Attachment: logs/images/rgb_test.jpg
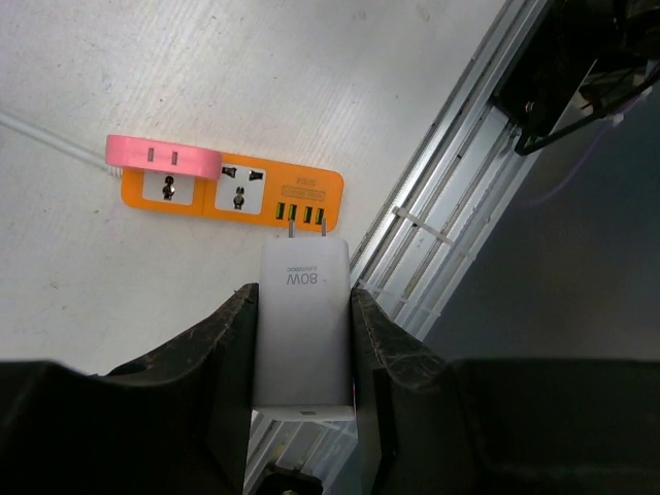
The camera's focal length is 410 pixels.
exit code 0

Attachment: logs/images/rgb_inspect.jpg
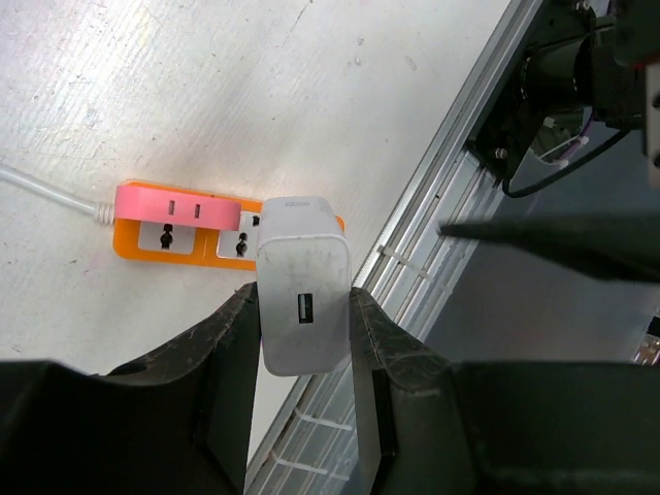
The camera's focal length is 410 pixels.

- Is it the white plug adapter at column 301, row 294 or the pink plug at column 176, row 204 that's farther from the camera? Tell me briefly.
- Farther: the pink plug
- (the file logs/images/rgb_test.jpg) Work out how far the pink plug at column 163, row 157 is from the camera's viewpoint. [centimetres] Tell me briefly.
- Close to 22.7 centimeters.
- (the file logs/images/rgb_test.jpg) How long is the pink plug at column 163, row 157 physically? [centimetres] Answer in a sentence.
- It comes to about 6.3 centimeters.
